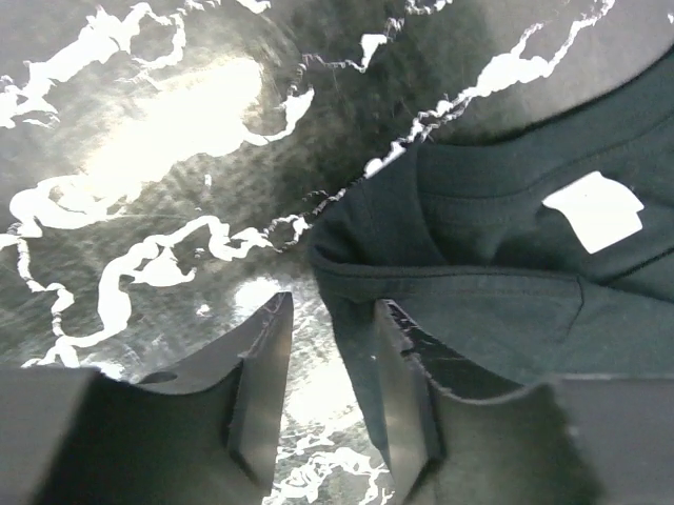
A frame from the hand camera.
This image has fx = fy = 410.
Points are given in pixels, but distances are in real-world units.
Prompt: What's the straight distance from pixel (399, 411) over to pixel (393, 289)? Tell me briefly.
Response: Going straight from pixel (399, 411) to pixel (393, 289) covers 6.2 centimeters.

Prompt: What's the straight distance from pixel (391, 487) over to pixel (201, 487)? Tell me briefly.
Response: Going straight from pixel (391, 487) to pixel (201, 487) covers 19.0 centimeters.

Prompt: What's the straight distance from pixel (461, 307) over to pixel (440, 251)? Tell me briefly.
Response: Going straight from pixel (461, 307) to pixel (440, 251) covers 2.4 centimeters.

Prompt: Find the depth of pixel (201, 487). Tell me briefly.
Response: Measured from the camera, pixel (201, 487) is 6.3 centimeters away.

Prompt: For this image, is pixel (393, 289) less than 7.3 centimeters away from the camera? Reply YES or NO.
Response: NO

